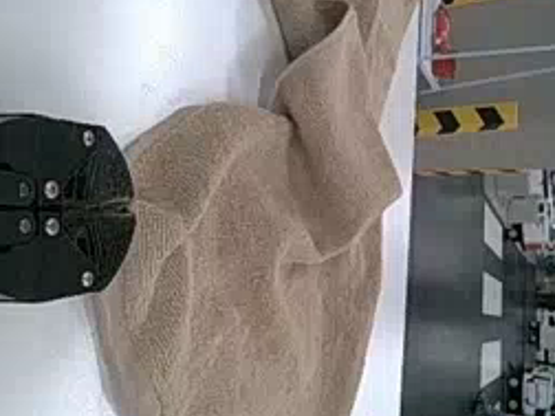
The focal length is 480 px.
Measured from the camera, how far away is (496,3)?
2170 mm

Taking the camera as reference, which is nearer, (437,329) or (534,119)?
(534,119)

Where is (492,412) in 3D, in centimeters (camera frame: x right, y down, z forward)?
(295.0, 281.5, 643.7)

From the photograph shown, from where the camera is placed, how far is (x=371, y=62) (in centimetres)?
47.2

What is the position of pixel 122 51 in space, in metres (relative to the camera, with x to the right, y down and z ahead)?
(-0.080, -0.080, 0.247)

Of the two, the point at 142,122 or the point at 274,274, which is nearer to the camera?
the point at 142,122

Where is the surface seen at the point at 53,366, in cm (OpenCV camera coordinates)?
(-10.1, 7.1, 21.9)

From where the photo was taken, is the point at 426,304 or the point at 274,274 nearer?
the point at 274,274

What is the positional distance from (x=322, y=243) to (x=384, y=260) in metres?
0.208

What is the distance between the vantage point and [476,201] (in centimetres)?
583.5

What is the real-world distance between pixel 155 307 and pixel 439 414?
452.9 centimetres

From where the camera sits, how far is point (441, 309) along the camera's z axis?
4275 mm

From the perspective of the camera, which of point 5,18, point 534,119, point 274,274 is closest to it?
point 5,18

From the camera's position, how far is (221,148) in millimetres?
274

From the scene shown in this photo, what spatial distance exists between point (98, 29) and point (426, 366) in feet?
13.307

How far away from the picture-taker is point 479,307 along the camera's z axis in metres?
5.925

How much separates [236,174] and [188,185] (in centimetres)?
4.6

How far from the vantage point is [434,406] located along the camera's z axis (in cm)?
405.8

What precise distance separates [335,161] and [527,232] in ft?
30.427

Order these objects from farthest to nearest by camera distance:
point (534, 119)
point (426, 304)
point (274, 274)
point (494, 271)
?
point (494, 271)
point (426, 304)
point (534, 119)
point (274, 274)

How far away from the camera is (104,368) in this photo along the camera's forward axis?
0.789ft

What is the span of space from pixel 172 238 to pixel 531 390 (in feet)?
31.401

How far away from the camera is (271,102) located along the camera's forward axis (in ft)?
1.152
